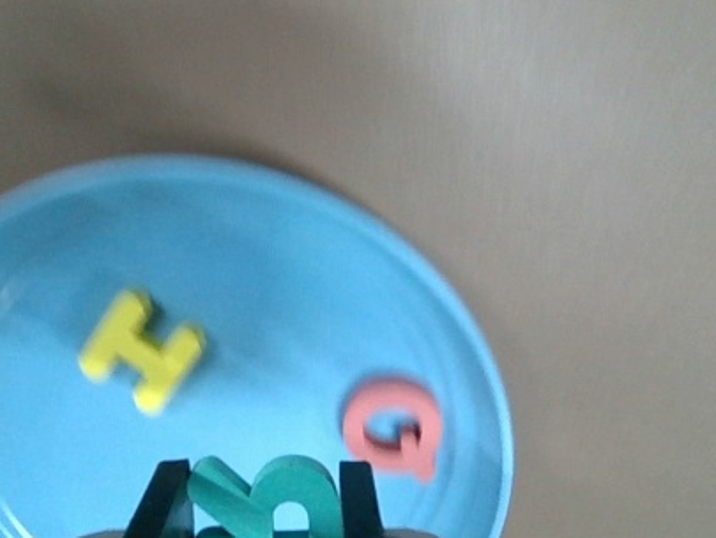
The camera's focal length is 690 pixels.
camera to pixel (637, 508) distance pls
Round it. -> 0.25 m
From this vantage point, how far off is pixel (439, 218)? Round it. -> 0.21 m
From where this photo was taken, how far away is pixel (533, 253)? Round it. -> 0.21 m
How far would I have to move to get from pixel (361, 130) to pixel (439, 218) in a straight line? Round it. -> 0.04 m
